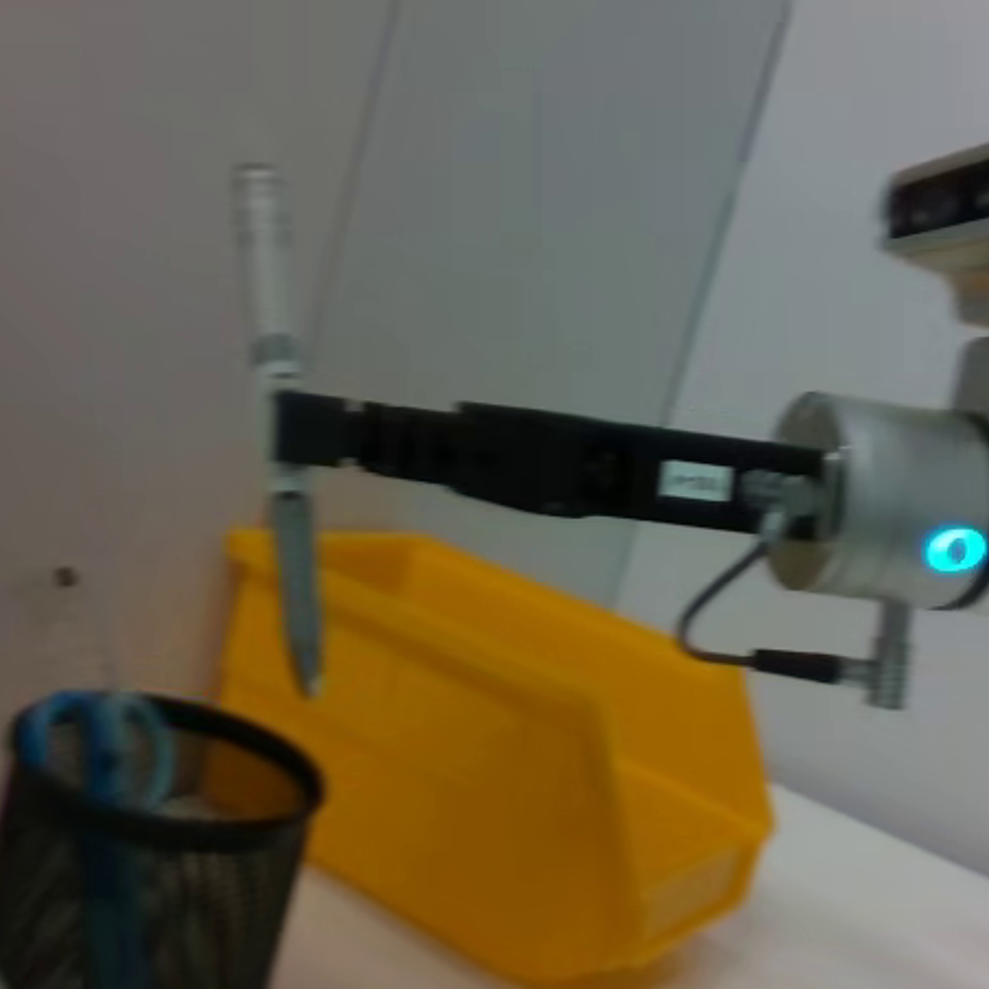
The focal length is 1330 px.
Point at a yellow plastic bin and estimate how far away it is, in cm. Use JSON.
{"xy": [548, 793], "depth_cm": 47.7}
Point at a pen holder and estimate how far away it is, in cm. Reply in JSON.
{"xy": [110, 902], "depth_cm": 31.5}
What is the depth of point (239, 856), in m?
0.322
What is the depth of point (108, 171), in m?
0.457
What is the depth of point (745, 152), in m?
0.900
